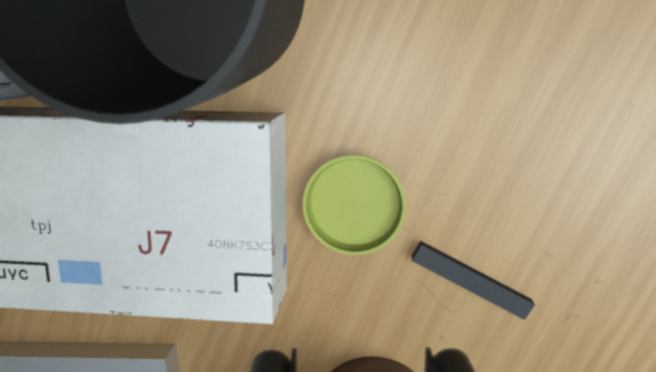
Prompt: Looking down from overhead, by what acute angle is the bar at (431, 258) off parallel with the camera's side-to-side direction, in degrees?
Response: Approximately 27 degrees.

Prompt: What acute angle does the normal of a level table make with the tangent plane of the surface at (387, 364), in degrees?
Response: Approximately 10 degrees.

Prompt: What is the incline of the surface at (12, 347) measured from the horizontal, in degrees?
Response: Approximately 90 degrees.

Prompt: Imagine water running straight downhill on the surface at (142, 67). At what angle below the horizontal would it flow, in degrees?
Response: Approximately 86 degrees.

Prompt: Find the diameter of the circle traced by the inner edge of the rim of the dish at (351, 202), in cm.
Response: Approximately 4.7 cm.

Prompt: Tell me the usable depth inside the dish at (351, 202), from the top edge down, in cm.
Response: Approximately 0.6 cm.

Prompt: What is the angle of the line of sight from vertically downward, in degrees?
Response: Approximately 15 degrees.

